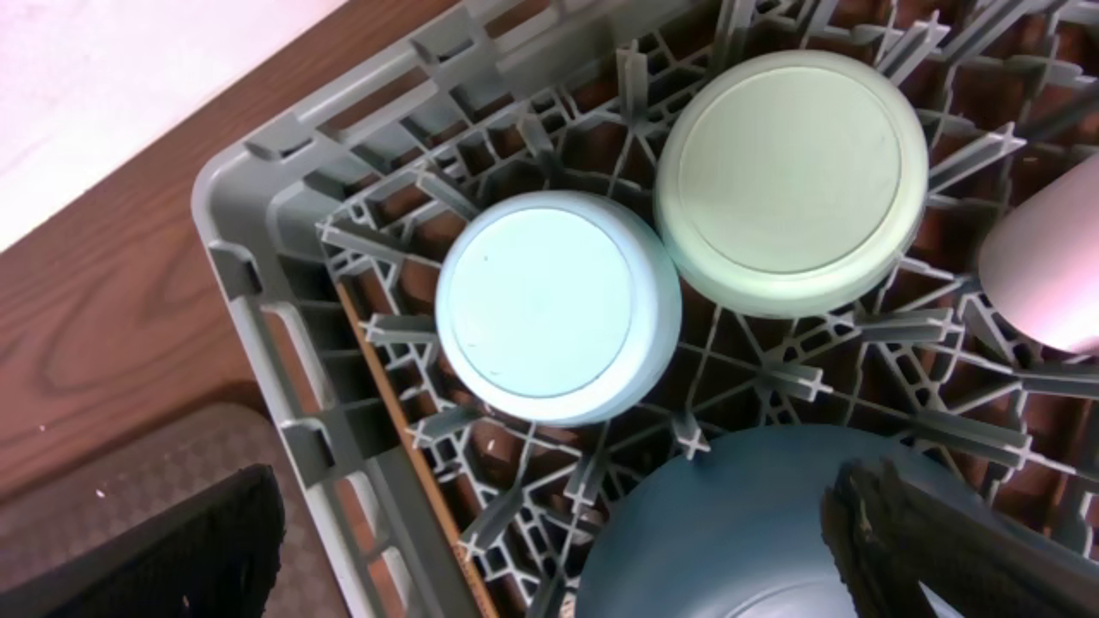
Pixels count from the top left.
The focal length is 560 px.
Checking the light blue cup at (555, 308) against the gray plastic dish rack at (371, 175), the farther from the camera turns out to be the gray plastic dish rack.
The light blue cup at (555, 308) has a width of 0.106 metres.
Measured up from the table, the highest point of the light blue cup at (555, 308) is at 0.098 metres.
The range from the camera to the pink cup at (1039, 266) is 0.219 metres.
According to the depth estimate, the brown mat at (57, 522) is 0.386 metres from the camera.
